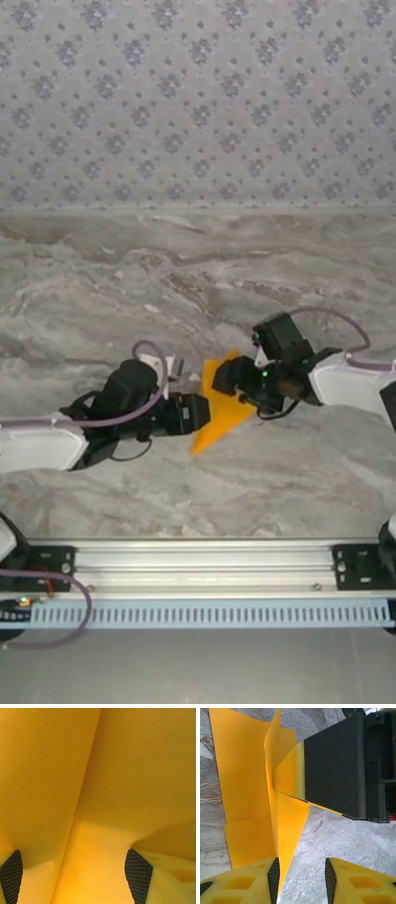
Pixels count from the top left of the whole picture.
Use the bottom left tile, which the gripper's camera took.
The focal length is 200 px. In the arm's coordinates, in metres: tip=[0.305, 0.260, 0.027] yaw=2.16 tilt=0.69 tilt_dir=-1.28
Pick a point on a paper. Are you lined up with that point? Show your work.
Paper: at (148, 763)
Where the gripper would land if lowered straight down: (90, 845)
Offset right in the picture ~ 0.026 m
Offset up in the picture ~ 0.045 m
Picture right, in the arm's axes = (cos(yaw), sin(yaw)) = (cos(2.16), sin(2.16)) = (-0.556, 0.831)
Picture up, in the arm's axes = (-sin(yaw), cos(yaw)) = (-0.831, -0.556)
Move = offset right * picture right + offset up * picture up = 0.026 * (-0.556, 0.831) + 0.045 * (-0.831, -0.556) = (-0.052, -0.003) m
Goal = tip + move = (0.305, 0.260) + (-0.052, -0.003) = (0.253, 0.257) m
Distance to move = sqrt((-0.052)**2 + (-0.003)**2) = 0.052 m
Lined up (within 0.02 m)? 0.052 >= 0.02, so no
